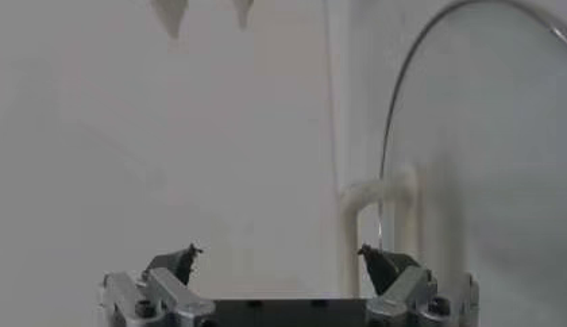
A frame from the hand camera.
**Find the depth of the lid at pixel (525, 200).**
I'd say 0.219 meters.

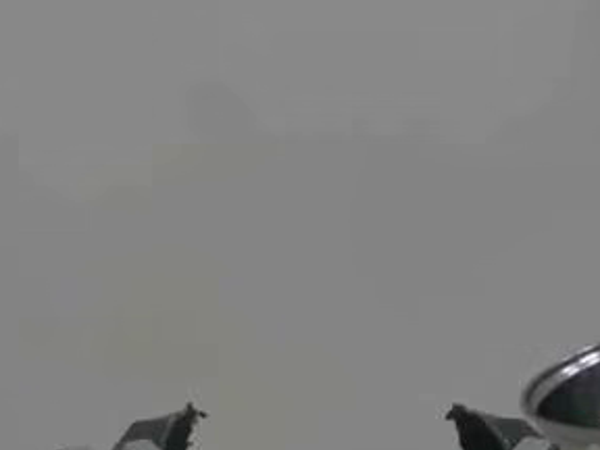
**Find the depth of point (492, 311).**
I'd say 0.618 meters.

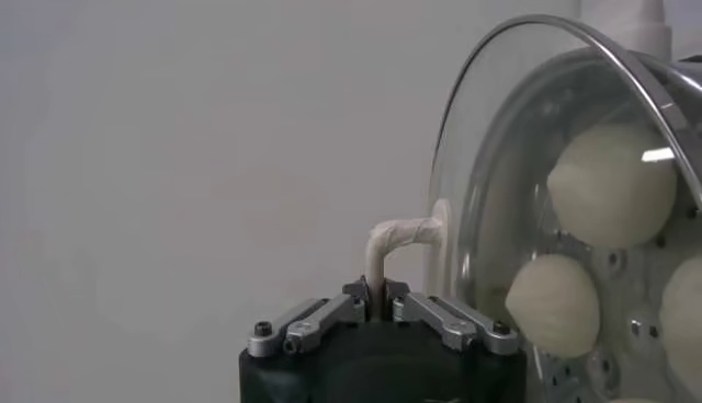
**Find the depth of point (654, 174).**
I'd say 0.221 meters.

